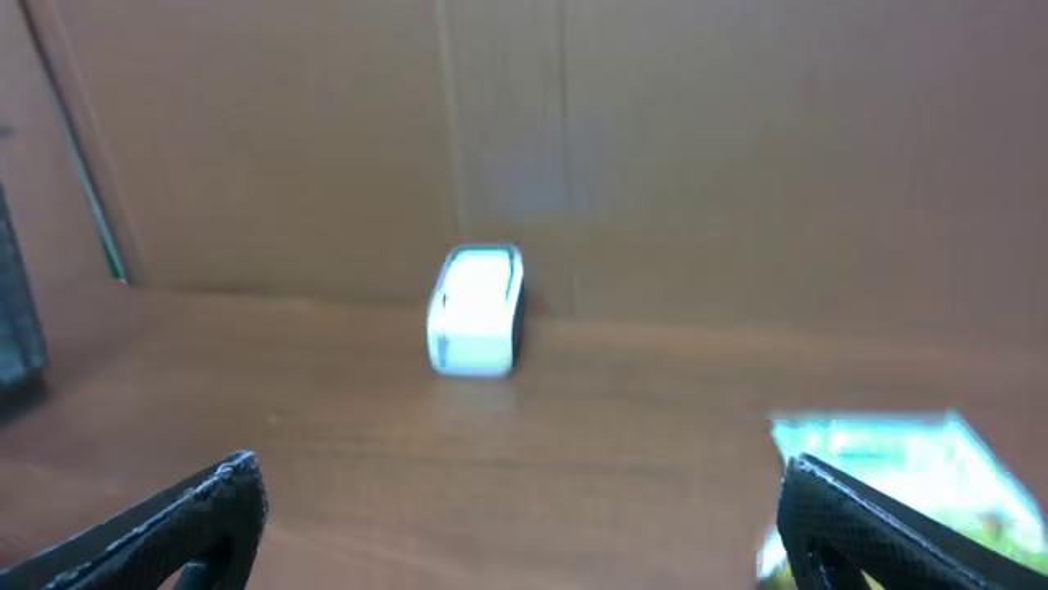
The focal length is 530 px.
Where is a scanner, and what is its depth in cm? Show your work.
Position in the image: (477, 308)
Endpoints: (428, 311), (521, 311)
Size in the image = 521 - 428 = 93 px
Physical size ≈ 9.8 cm
Depth = focal length * physical size / size in the image = 530 * 9.8 / 93 = 55.8 cm
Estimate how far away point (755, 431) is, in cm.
43.0
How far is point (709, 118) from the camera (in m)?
0.539
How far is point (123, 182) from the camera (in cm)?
85.6
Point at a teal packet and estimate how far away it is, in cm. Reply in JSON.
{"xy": [893, 467], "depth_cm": 34.2}
